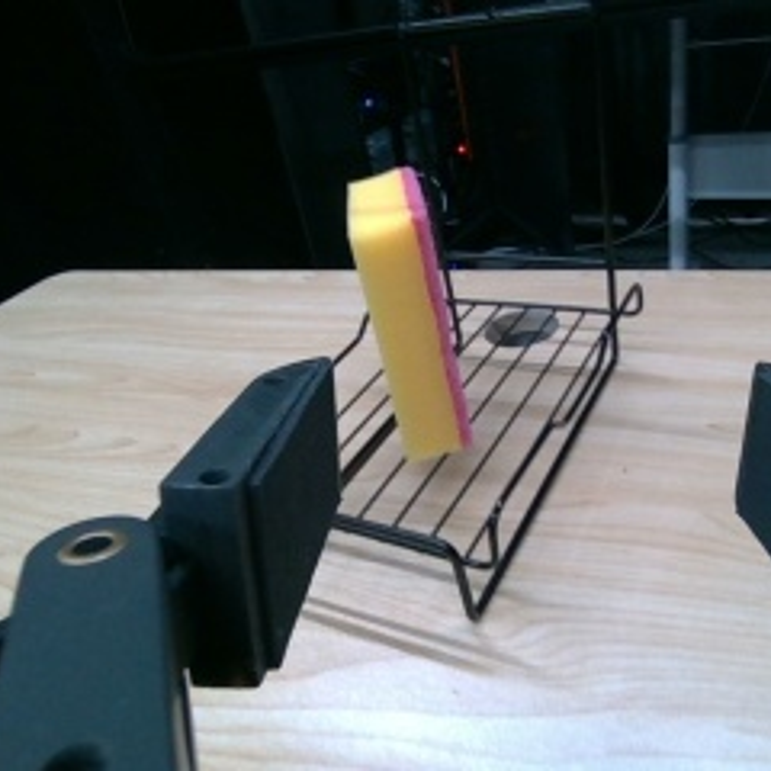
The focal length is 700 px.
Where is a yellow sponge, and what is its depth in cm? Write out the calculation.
Pixel: (406, 316)
Opposite edges: (373, 322), (448, 306)
Span in pixels = √((448 − 373)² + (322 − 306)²) = 77 px
Physical span ≈ 3.0 cm
Depth = focal length × physical span ÷ span in pixels = 700 × 3.0 ÷ 77 = 27.3 cm
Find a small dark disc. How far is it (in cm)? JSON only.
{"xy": [522, 329], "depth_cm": 46.0}
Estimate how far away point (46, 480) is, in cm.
41.3
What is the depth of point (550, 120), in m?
1.61
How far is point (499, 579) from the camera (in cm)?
29.0
